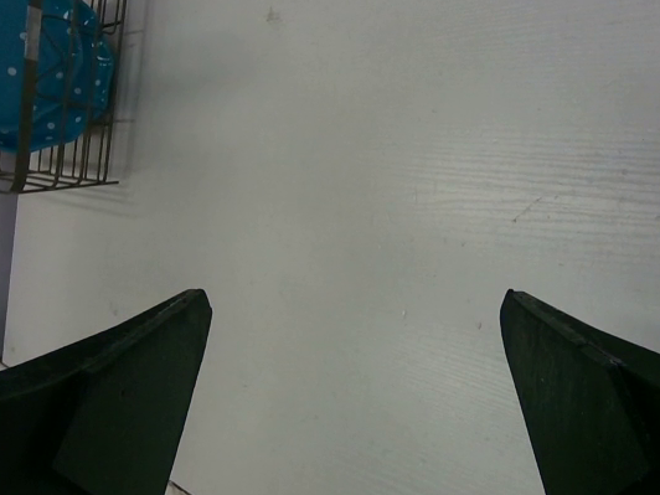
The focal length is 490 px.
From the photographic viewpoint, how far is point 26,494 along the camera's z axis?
0.07m

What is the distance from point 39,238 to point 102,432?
670 mm

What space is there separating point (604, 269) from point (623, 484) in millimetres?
204

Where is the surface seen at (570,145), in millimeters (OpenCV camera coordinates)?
(135, -57, 266)

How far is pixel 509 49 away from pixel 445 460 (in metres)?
0.26

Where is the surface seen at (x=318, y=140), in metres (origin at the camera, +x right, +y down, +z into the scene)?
(-0.009, -0.082, 0.375)

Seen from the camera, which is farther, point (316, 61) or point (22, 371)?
point (316, 61)

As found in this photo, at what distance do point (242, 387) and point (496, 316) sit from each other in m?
0.23

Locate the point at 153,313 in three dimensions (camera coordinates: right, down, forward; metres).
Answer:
(-0.043, 0.016, 0.122)

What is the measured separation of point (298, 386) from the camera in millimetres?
385

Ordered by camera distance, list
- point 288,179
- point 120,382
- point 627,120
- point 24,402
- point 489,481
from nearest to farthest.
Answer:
point 24,402, point 120,382, point 627,120, point 489,481, point 288,179

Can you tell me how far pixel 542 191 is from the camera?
275mm

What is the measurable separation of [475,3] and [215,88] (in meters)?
0.25

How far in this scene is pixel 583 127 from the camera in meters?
0.26

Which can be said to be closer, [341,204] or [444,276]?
[444,276]

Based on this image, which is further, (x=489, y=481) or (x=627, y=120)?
(x=489, y=481)

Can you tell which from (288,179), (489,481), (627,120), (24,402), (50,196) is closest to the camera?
(24,402)

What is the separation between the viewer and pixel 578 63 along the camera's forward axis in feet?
0.86

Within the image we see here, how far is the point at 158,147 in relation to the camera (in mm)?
503

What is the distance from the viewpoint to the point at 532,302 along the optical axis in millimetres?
124

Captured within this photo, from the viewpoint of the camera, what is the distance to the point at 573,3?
264 millimetres

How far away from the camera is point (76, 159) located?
1.973ft

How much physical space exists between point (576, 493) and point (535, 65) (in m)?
0.25
